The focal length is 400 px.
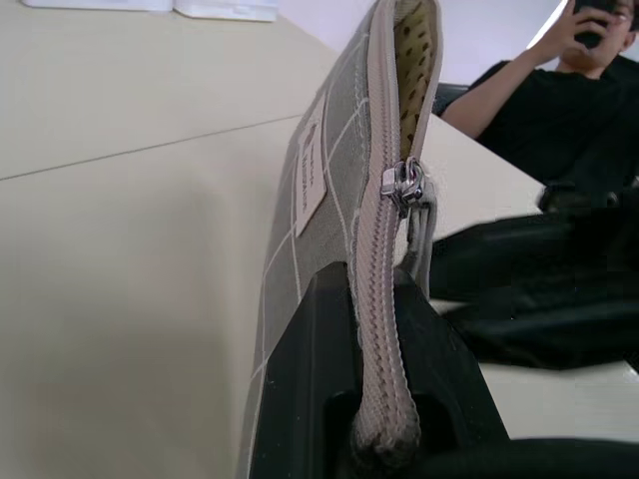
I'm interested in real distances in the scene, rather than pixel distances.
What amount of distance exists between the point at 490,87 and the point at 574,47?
169mm

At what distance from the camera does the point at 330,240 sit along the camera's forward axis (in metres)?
0.107

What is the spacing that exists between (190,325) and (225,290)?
0.094 feet

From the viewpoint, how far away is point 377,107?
94 mm

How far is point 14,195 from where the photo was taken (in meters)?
0.203

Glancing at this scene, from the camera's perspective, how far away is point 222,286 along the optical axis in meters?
0.206

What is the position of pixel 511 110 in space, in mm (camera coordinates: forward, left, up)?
(869, -425, 290)

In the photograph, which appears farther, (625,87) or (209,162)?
(625,87)

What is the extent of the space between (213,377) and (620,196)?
0.547ft

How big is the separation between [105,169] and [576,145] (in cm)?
93.7

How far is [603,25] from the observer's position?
78.4 centimetres

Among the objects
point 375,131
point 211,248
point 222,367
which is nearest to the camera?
point 375,131

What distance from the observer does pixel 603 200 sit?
0.432 feet

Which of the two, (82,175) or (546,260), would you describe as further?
(82,175)

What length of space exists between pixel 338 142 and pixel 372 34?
31 mm

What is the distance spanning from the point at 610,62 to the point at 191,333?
1009 mm

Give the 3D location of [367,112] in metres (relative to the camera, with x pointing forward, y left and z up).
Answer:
(0.100, -0.012, 0.032)

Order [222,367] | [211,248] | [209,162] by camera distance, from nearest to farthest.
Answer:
[222,367], [211,248], [209,162]

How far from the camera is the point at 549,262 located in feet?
0.407

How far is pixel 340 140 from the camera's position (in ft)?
0.371

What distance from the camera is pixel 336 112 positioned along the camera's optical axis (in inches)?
4.76

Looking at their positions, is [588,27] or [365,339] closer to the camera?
[365,339]

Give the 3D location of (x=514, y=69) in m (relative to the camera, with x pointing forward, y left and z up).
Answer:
(0.856, -0.426, 0.376)
